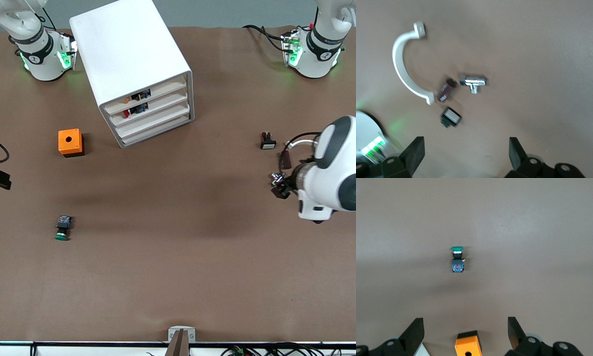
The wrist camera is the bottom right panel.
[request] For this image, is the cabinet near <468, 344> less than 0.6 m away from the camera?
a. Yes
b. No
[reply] a
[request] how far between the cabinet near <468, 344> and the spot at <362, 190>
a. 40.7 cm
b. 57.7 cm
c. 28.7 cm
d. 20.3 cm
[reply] b
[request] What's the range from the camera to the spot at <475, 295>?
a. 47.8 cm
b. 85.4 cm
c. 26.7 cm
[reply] a
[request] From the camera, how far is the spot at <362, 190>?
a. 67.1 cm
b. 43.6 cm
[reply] b
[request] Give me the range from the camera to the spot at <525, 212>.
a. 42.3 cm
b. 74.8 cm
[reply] a
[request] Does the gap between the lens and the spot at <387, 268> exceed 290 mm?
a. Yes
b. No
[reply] a
